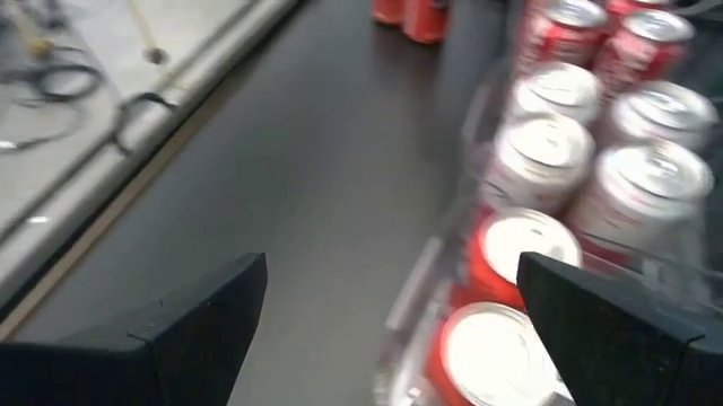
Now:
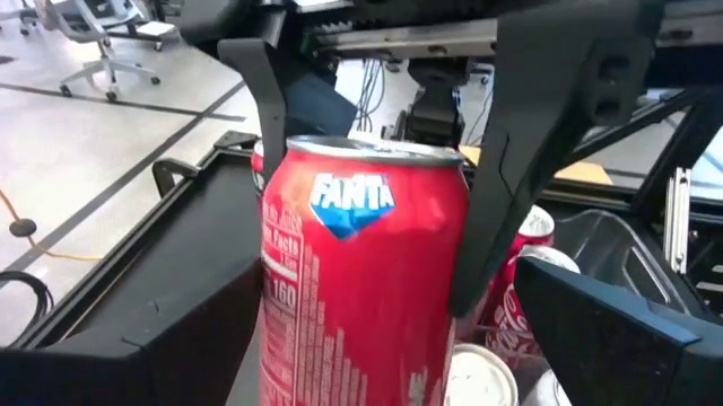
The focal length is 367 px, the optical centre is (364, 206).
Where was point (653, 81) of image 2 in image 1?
out of view
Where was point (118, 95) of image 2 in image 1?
out of view
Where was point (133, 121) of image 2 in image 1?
out of view
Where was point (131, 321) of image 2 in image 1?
on the gripper
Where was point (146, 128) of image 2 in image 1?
out of view
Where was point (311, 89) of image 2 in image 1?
out of view
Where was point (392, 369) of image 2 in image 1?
out of view
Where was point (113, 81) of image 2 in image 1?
out of view
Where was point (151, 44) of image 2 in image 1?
out of view
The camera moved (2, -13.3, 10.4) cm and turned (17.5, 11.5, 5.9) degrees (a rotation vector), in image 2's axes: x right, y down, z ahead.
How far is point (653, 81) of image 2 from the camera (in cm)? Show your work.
Same point in image 1: out of view, so can't triangulate
Depth ≈ 10.3 cm
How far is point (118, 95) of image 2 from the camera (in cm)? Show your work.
Same point in image 1: out of view, so can't triangulate
Depth ≈ 267.0 cm
